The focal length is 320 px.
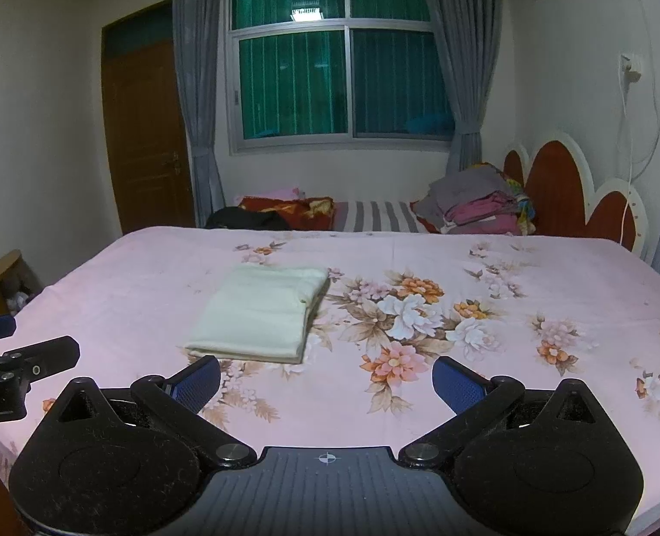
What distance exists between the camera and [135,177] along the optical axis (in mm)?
2176

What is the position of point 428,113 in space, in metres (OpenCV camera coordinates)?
(0.687, -1.092, 1.998)

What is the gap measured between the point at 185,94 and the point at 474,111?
1962mm

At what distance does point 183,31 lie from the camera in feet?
5.219

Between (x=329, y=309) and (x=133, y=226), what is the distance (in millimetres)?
2486

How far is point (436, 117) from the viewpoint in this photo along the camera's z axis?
6.571 feet

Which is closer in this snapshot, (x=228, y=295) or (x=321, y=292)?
(x=228, y=295)

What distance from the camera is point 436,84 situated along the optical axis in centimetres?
190.2

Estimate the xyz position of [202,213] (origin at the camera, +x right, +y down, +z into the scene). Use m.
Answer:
(-0.916, -0.402, 2.171)

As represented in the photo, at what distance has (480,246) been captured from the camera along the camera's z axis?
79.7cm

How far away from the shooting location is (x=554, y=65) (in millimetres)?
1206

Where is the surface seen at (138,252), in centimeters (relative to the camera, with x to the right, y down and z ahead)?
(-54.3, -4.8, 79.6)

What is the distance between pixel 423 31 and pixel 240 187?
1760mm

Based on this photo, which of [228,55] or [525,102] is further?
[228,55]

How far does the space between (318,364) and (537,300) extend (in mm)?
464

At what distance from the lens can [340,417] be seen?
0.353m

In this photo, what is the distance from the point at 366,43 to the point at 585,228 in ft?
5.847

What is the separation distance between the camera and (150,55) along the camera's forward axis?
1760 millimetres

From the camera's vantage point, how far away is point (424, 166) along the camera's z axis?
2103 millimetres

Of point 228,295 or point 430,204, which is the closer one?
point 228,295

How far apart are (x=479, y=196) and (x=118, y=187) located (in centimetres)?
267.1

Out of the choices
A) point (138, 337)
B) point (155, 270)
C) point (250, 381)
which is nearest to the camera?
point (250, 381)

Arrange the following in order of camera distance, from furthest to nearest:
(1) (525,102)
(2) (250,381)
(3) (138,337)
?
1. (1) (525,102)
2. (3) (138,337)
3. (2) (250,381)
